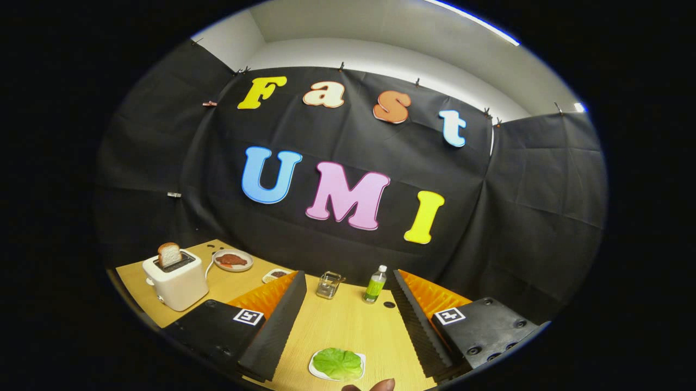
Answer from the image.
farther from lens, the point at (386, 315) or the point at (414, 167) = point at (414, 167)
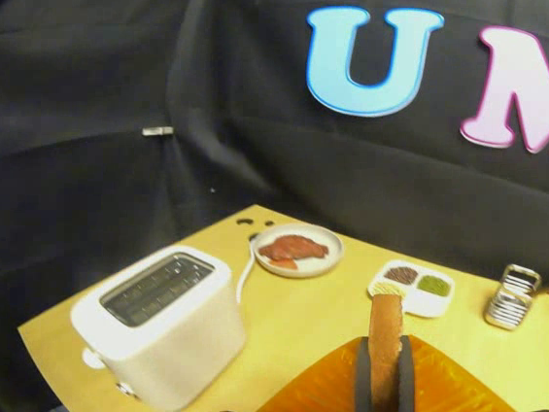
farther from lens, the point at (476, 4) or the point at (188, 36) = point at (188, 36)
